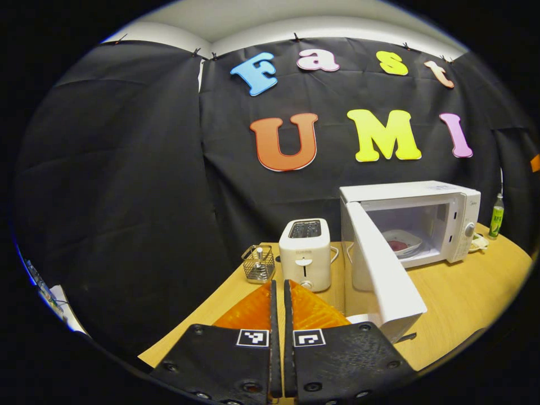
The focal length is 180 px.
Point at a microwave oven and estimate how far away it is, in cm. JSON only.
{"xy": [430, 237], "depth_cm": 41.5}
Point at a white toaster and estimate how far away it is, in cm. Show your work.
Position in the image: (305, 242)
Edges: (280, 256), (330, 254)
Size in pixels = sqrt((330 - 280)**2 + (256 - 254)**2) = 50 px
Actual size ~ 11.2 cm
Depth = focal length * actual size / size in pixels = 180 * 11.2 / 50 = 40.3 cm
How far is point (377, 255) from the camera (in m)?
0.15
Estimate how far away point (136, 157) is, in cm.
50.4
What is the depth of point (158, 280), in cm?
56.8
